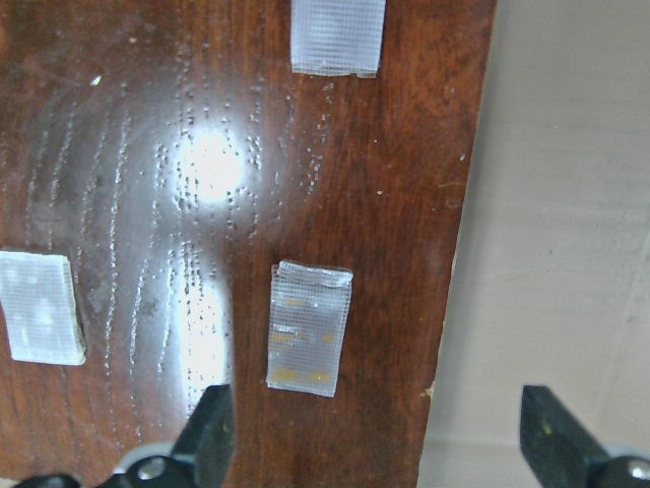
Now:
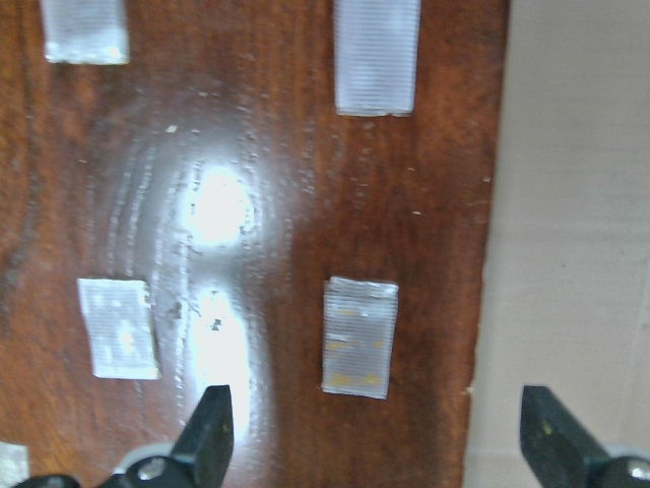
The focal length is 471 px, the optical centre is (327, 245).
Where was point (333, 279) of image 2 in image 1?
[281, 263]
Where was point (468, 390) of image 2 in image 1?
[427, 392]
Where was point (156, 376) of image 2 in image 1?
[80, 362]
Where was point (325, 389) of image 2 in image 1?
[269, 384]
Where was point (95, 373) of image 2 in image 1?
[12, 356]
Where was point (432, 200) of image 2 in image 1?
[397, 180]
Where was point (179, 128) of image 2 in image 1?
[105, 80]
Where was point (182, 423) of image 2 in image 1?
[112, 412]
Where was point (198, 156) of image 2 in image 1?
[127, 114]
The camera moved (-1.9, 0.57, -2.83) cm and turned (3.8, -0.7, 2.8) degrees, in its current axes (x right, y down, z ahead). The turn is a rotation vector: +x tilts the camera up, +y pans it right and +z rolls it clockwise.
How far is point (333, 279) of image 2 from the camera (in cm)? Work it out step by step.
Same point in image 1: (281, 263)
Lens distortion: small
Without the rotation = (281, 263) rotated by (-3.8, 0.7, -2.8) degrees = (288, 296)
Parallax in x = 288 − 333 = -45 px
Pixels from centre = 288 − 327 = -39 px
Depth = (focal length × move right − pixels from centre × move ahead) / parallax = (471 × (-1.9) − (-39) × (-2.83)) / (-45) = (-894.9 − 110.37) / (-45) = -1005.27 / (-45) = 22.3 cm
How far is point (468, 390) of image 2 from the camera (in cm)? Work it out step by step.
Same point in image 1: (427, 392)
Lens distortion: small
Without the rotation = (427, 392) rotated by (-3.8, 0.7, -2.8) degrees = (443, 422)
Parallax in y = 422 − 390 = 32 px
Pixels from centre = 422 − 245 = 177 px
Depth = (focal length × move down − pixels from centre × move ahead) / parallax = (471 × 0.57 − 177 × (-2.83)) / 32 = (268.47 − (-500.91)) / 32 = 769.38 / 32 = 24.0 cm
